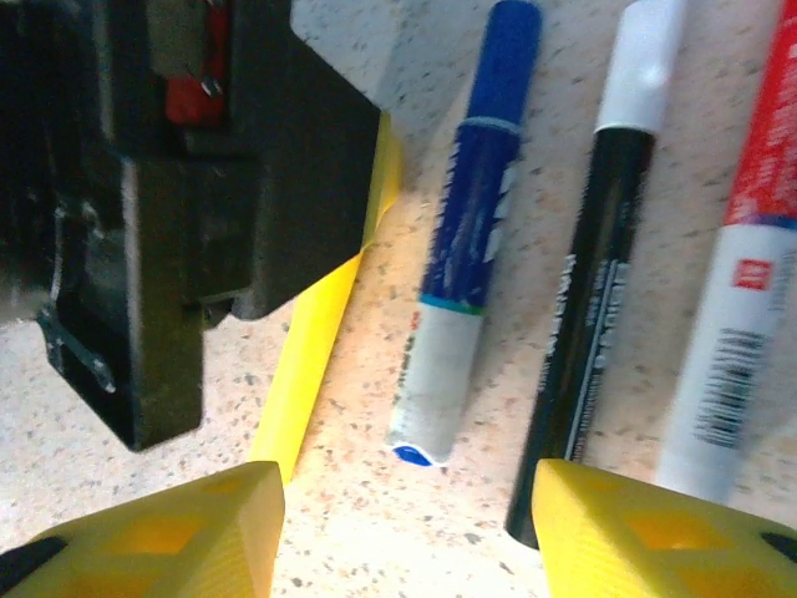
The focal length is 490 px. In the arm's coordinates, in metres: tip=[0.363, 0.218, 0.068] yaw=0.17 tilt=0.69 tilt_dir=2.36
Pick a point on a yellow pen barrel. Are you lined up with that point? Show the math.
Yellow pen barrel: at (301, 366)
Going straight down, the gripper lands at: (489, 435)
Gap right in the image ≈ -0.059 m
Gap up in the image ≈ 0.020 m
Image right, in the arm's axes = (cos(yaw), sin(yaw)) = (cos(0.17), sin(0.17)) = (0.986, 0.169)
Image up, in the arm's axes = (-sin(yaw), cos(yaw)) = (-0.169, 0.986)
Move = gap right * image right + gap up * image up = -0.059 * (0.986, 0.169) + 0.020 * (-0.169, 0.986) = (-0.062, 0.010) m
New position = tip + move = (0.363, 0.218) + (-0.062, 0.010) = (0.301, 0.228) m
Distance to move = sqrt((-0.062)^2 + 0.010^2) = 0.063 m
Lined up (within 0.02 m)? 0.063 >= 0.02, so no
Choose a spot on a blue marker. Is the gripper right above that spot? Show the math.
Blue marker: at (463, 262)
Going straight down, the gripper lands at: (489, 435)
Gap right in the image ≈ -0.001 m
Gap up in the image ≈ 0.049 m
Image right, in the arm's axes = (cos(yaw), sin(yaw)) = (cos(0.17), sin(0.17)) = (0.986, 0.169)
Image up, in the arm's axes = (-sin(yaw), cos(yaw)) = (-0.169, 0.986)
Move = gap right * image right + gap up * image up = -0.001 * (0.986, 0.169) + 0.049 * (-0.169, 0.986) = (-0.009, 0.048) m
New position = tip + move = (0.363, 0.218) + (-0.009, 0.048) = (0.354, 0.266) m
Distance to move = sqrt((-0.009)^2 + 0.048^2) = 0.049 m
Lined up (within 0.02 m)? 0.049 >= 0.02, so no
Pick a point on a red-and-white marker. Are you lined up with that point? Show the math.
Red-and-white marker: at (735, 300)
Going straight down, the gripper lands at: (489, 435)
Gap right in the image ≈ 0.060 m
Gap up in the image ≈ 0.035 m
Image right, in the arm's axes = (cos(yaw), sin(yaw)) = (cos(0.17), sin(0.17)) = (0.986, 0.169)
Image up, in the arm's axes = (-sin(yaw), cos(yaw)) = (-0.169, 0.986)
Move = gap right * image right + gap up * image up = 0.060 * (0.986, 0.169) + 0.035 * (-0.169, 0.986) = (0.053, 0.045) m
New position = tip + move = (0.363, 0.218) + (0.053, 0.045) = (0.416, 0.263) m
Distance to move = sqrt(0.053^2 + 0.045^2) = 0.070 m
Lined up (within 0.02 m)? 0.070 >= 0.02, so no
